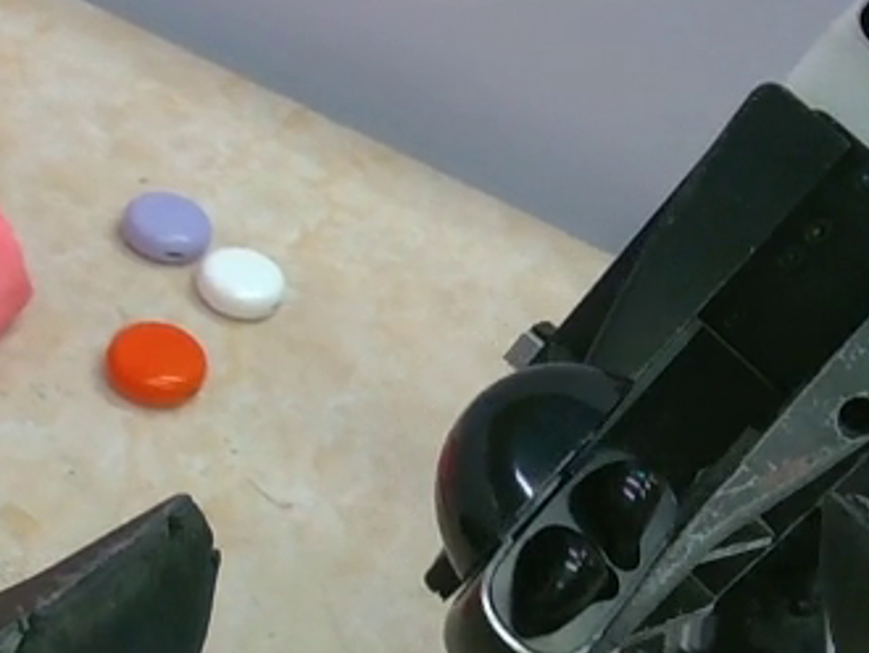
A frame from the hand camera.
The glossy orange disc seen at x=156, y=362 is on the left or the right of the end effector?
Left.
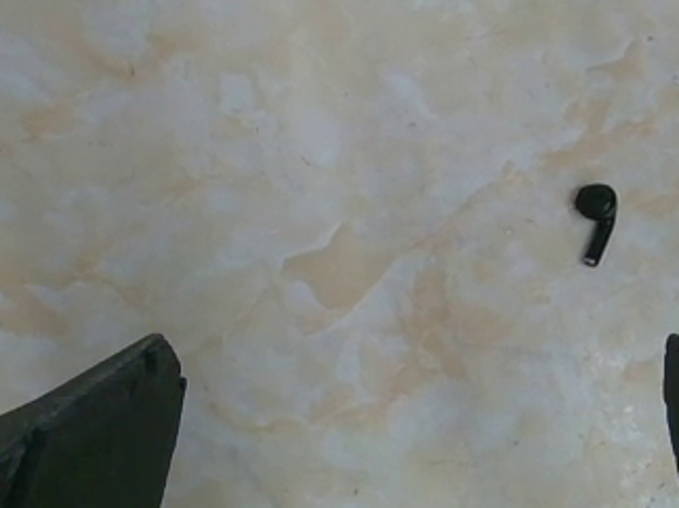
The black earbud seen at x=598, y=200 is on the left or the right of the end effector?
Right.
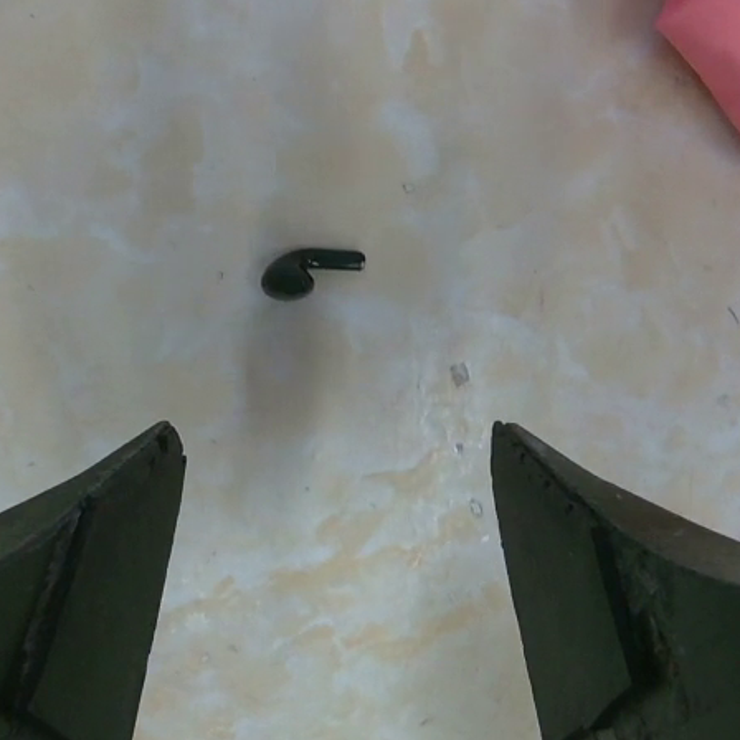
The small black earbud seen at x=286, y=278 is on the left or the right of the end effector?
Left.
